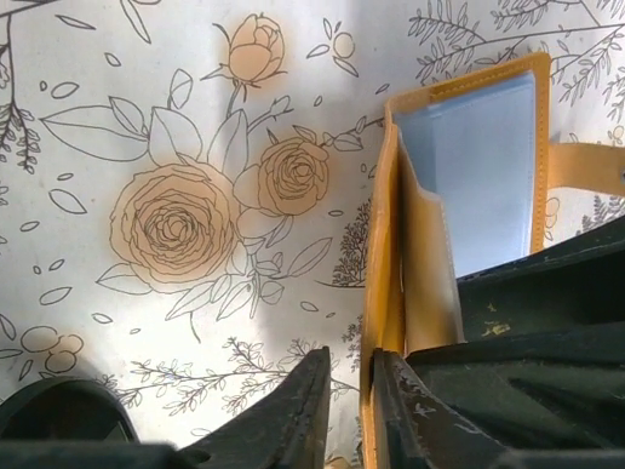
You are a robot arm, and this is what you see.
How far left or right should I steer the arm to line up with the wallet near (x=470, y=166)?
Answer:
4.4 cm right
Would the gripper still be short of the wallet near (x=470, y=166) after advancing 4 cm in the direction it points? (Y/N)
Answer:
Y
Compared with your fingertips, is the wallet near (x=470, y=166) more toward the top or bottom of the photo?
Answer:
top
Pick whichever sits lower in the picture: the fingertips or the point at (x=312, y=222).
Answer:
the fingertips
